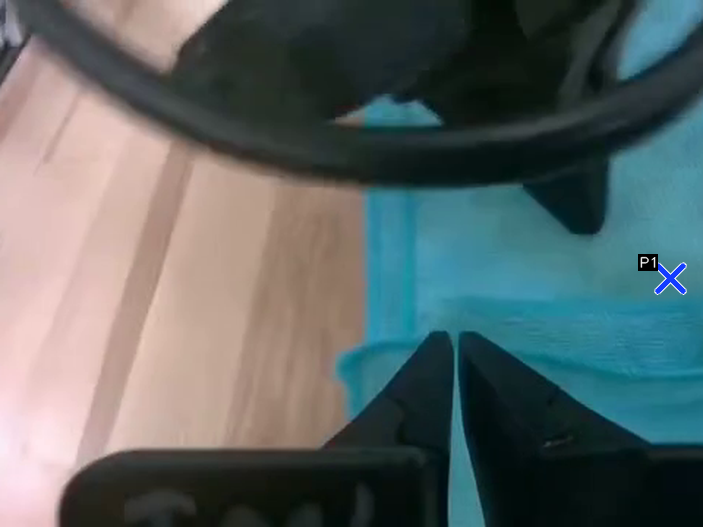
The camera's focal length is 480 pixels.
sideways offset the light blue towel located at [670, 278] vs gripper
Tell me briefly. 3.0 inches right, roughly.
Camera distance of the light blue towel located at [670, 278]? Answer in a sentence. It's roughly 6.2 inches from the lens.
